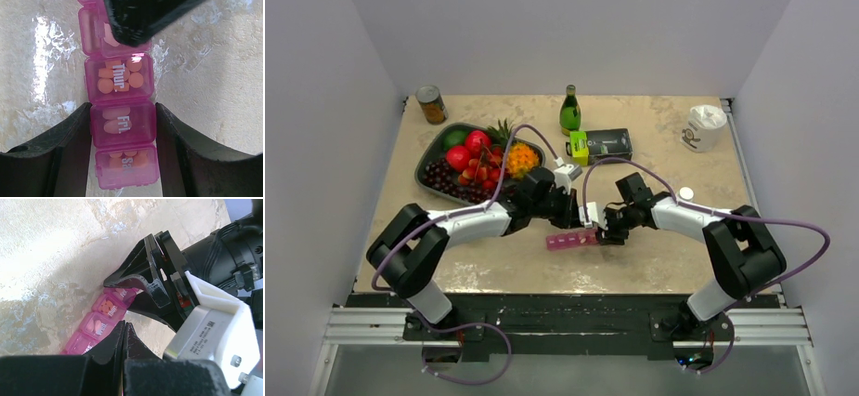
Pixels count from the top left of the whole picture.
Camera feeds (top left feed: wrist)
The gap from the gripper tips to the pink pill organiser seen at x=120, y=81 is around 26 millimeters.
